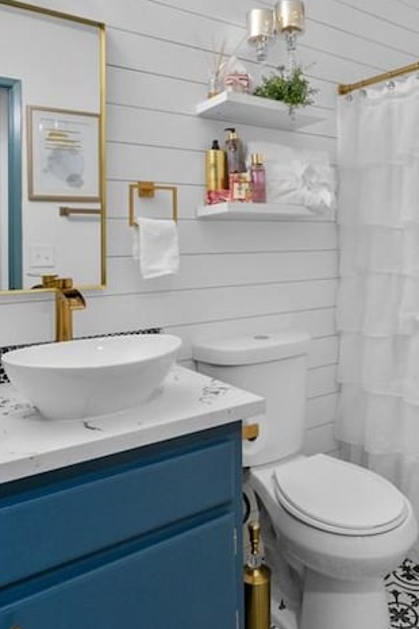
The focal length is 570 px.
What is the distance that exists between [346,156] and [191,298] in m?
0.94

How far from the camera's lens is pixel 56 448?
1.23 m

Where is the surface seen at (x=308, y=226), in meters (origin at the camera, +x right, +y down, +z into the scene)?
(0.42, -0.38, 2.34)

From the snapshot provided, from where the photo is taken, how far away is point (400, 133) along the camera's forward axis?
2.07m

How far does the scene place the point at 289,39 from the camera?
1937 mm

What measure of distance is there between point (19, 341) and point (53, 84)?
754 mm

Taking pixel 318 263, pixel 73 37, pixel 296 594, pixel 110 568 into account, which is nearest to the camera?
pixel 110 568

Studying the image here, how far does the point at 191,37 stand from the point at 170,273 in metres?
0.84

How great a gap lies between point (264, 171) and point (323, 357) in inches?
34.2

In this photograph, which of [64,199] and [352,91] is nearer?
[64,199]

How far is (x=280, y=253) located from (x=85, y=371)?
118 centimetres

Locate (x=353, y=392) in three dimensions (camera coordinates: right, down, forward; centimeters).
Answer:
(62, 31, 244)

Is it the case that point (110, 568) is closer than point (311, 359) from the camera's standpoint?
Yes

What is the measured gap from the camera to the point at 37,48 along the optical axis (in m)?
1.62

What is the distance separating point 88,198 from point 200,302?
550mm

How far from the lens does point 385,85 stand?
2131 mm

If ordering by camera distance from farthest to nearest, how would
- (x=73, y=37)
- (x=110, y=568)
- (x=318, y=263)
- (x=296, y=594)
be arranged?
(x=318, y=263) → (x=296, y=594) → (x=73, y=37) → (x=110, y=568)

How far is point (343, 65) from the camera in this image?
7.61 feet

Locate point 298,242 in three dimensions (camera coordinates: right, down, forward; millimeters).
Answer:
(368, -306, 2307)

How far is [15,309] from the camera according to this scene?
1696mm

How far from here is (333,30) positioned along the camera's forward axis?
2256 millimetres

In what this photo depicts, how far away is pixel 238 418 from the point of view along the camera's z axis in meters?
1.48

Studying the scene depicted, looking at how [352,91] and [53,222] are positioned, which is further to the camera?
[352,91]
